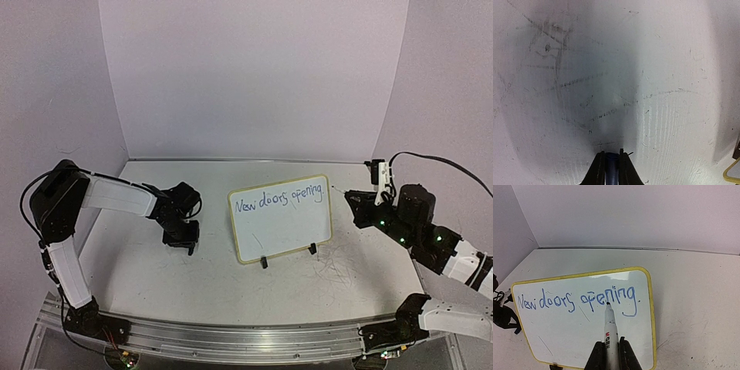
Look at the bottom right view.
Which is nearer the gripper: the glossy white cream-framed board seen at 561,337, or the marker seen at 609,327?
marker
